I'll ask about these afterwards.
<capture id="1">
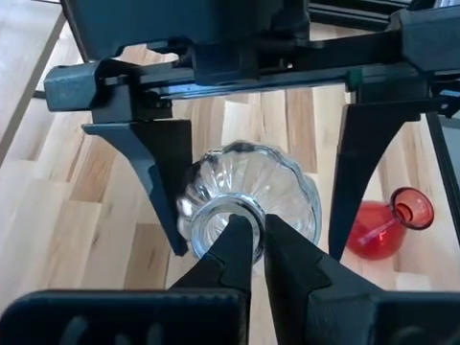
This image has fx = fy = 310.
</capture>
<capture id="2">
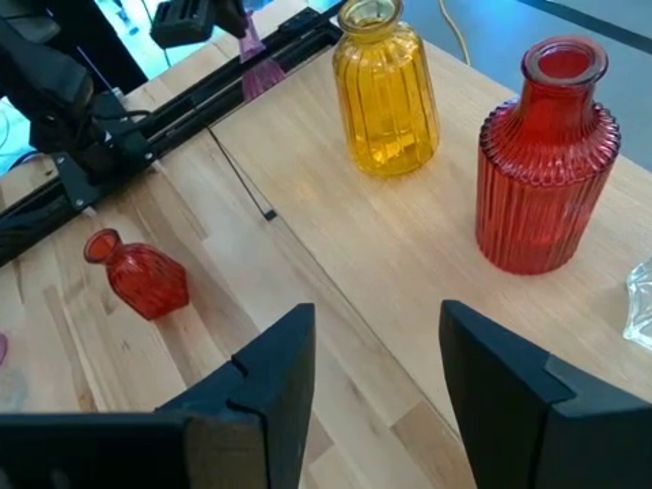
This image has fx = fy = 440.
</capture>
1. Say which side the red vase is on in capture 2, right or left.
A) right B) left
A) right
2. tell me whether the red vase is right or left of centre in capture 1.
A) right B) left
A) right
